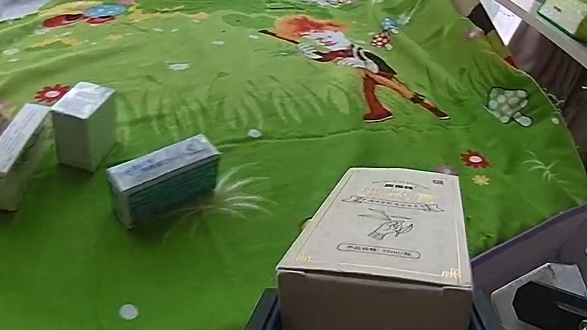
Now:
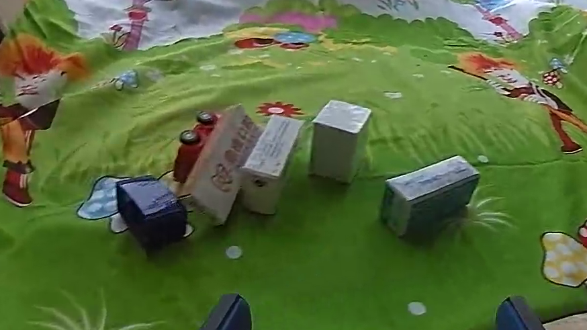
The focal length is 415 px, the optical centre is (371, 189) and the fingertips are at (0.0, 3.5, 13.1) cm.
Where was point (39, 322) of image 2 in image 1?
out of view
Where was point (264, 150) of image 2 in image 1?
[4, 144]
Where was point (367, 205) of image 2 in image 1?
[105, 195]
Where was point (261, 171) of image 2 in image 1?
out of view
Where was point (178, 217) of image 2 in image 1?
out of view
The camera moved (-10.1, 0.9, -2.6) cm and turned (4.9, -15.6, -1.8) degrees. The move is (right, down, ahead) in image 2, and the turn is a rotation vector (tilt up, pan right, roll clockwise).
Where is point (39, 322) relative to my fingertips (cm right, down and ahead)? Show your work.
Same point in image 1: out of view, so can't triangulate
Depth by eye ≈ 16.0 cm
Right of the camera ≈ -17.7 cm
Down from the camera ≈ 7.1 cm
Offset = (right, down, depth) − fingertips = (-17.7, 7.1, 16.0) − (0.0, 3.5, 13.1) = (-17.7, 3.6, 2.9) cm
Is that point where the fingertips would close? no
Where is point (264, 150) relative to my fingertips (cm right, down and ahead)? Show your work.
Same point in image 1: (4, 144)
Lens distortion: too large to triangulate
Depth by eye ≈ 26.4 cm
Right of the camera = (x − centre x) × depth ÷ focal length = (264 − 371) × 26.4 ÷ 415 = -6.8 cm
Down from the camera = (y − centre y) × depth ÷ focal length = (150 − 189) × 26.4 ÷ 415 = -2.5 cm
Offset = (right, down, depth) − fingertips = (-6.8, -2.5, 26.4) − (0.0, 3.5, 13.1) = (-6.8, -6.0, 13.3) cm
Is that point where the fingertips would close? no
